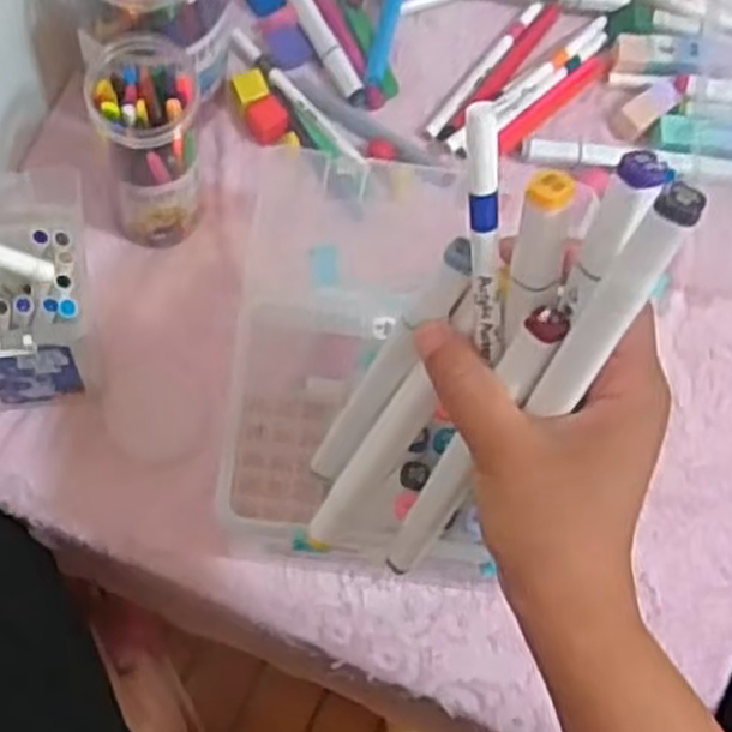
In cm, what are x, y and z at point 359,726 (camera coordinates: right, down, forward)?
(-0.6, 39.1, 99.6)

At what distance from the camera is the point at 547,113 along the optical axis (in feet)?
2.310

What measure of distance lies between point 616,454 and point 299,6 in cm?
47.2

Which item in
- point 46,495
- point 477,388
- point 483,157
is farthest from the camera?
point 46,495

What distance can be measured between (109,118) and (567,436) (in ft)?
1.098

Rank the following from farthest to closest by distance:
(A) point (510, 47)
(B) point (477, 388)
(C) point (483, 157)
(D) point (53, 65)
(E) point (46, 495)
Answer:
(A) point (510, 47) → (D) point (53, 65) → (E) point (46, 495) → (B) point (477, 388) → (C) point (483, 157)

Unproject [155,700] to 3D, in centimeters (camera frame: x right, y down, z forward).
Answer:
(-20.7, 32.9, 88.4)

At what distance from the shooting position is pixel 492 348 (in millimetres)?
362

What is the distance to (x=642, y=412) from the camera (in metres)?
0.344

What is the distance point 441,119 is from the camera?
68.7 cm

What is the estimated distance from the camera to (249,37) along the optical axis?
0.689m

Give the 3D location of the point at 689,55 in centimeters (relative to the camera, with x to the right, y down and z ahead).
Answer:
(20.8, -19.9, 71.2)

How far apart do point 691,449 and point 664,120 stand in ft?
0.732

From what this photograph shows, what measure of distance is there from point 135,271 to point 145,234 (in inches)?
0.98

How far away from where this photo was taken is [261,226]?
25.69 inches

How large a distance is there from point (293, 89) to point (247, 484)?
10.86 inches

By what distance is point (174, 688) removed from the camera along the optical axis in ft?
3.088

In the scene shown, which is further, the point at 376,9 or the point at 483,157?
the point at 376,9

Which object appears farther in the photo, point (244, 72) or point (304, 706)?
point (304, 706)

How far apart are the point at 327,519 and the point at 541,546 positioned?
0.391 feet

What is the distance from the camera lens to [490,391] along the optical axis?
1.141ft

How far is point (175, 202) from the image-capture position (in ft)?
1.932

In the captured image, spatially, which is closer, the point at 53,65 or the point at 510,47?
the point at 53,65
